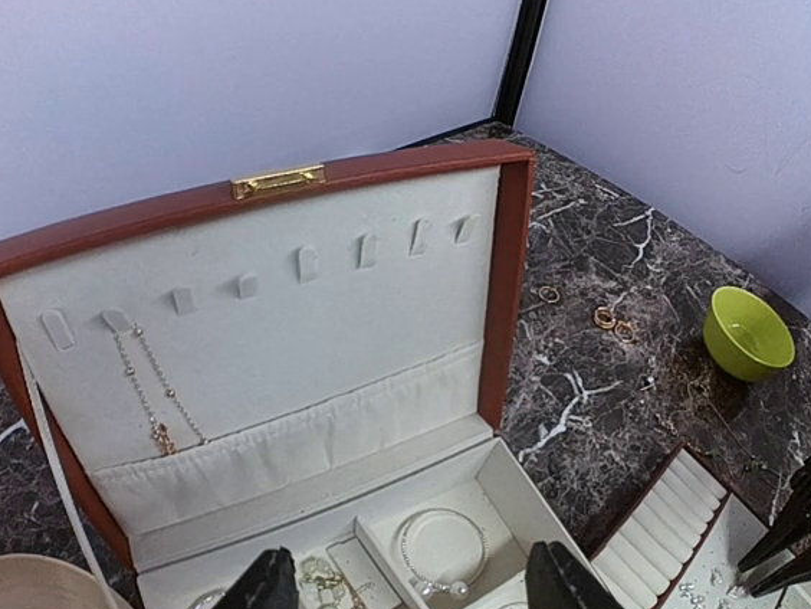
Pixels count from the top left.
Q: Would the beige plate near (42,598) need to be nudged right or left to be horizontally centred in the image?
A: right
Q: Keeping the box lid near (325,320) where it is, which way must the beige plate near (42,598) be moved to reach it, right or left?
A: right
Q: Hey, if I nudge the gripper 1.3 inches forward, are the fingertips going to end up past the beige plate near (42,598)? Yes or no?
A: no
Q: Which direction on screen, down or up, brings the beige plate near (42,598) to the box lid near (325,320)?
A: up
